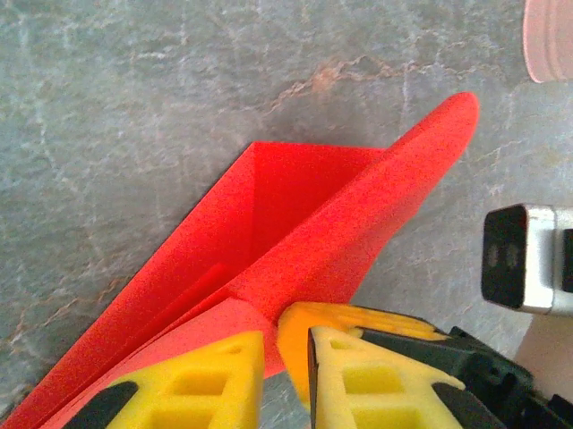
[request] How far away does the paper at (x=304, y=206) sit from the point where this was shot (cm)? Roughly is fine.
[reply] About 15 cm
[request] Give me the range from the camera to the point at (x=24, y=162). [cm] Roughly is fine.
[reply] About 9 cm
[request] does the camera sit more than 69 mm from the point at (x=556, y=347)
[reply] Yes
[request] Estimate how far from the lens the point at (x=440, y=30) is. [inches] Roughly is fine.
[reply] About 8 in
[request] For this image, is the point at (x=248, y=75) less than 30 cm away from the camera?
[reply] Yes
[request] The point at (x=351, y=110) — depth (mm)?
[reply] About 166 mm
